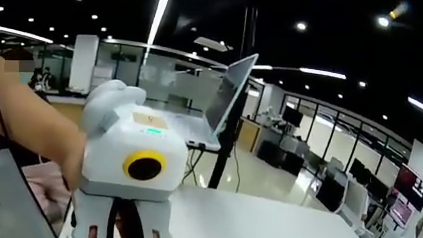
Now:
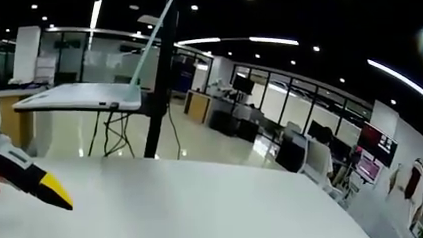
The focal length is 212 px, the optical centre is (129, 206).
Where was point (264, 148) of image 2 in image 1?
[306, 182]
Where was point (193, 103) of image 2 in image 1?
[243, 130]
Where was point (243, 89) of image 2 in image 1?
[292, 121]
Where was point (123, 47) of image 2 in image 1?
[178, 66]
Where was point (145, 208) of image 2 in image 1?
[215, 233]
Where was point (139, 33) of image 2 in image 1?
[195, 54]
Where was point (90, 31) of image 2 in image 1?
[147, 47]
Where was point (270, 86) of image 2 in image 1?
[317, 119]
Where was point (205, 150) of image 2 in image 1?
[252, 180]
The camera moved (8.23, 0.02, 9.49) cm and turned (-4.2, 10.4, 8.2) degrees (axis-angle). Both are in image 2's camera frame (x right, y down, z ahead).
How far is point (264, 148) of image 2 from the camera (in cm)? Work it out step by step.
Match in image 1: (306, 182)
Lens distortion: too large to triangulate
Estimated depth ≈ 421.6 cm
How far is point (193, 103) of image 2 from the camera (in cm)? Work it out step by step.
Match in image 1: (243, 130)
Lens distortion: too large to triangulate
Estimated depth ≈ 458.3 cm
